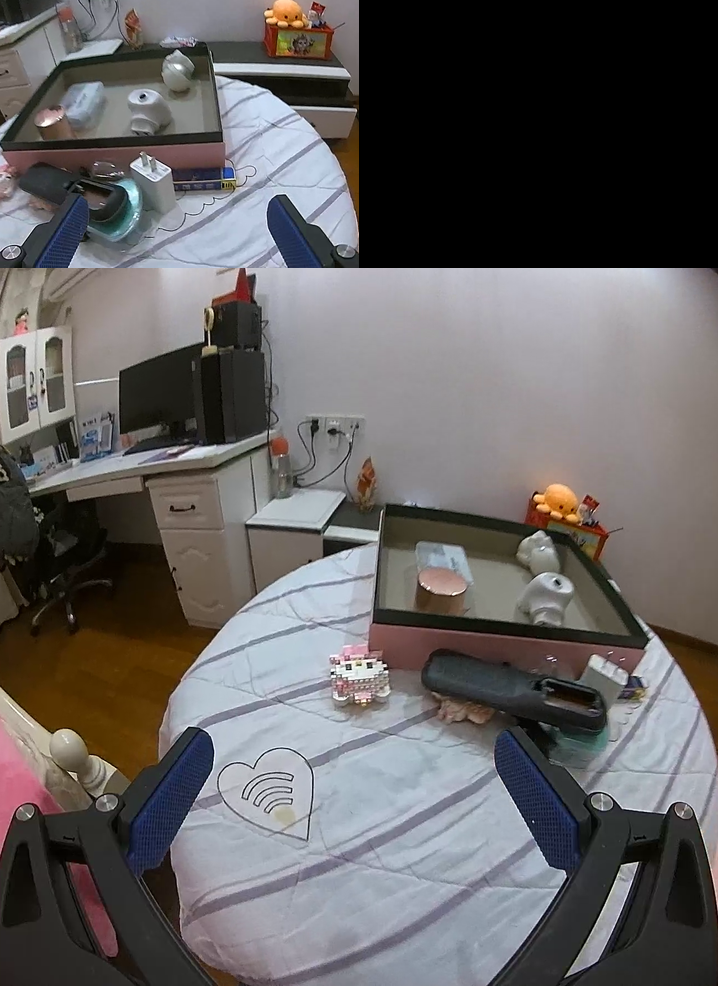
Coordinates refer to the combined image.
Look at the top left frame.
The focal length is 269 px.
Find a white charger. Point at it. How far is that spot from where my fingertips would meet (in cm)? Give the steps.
Where the fingertips would meet: pixel (178, 201), depth ≈ 12.9 cm
White charger: pixel (153, 184), depth ≈ 24.1 cm
Ahead = object depth - fingertip depth = 24.1 - 12.9 = 11.2 cm
Right of the fingertips ≈ -2.2 cm
Down from the fingertips ≈ 1.6 cm
Total distance = sqrt(ahead^2 + right^2 + down^2) = sqrt(11.2^2 + (-2.2)^2 + 1.6^2) = 11.5 cm
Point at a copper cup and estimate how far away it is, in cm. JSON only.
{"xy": [52, 124], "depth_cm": 31.4}
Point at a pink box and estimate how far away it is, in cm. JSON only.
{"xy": [111, 154], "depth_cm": 28.3}
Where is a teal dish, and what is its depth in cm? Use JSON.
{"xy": [119, 213], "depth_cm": 22.2}
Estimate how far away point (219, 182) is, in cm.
27.3
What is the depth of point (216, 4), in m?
1.280
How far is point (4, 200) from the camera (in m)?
0.283
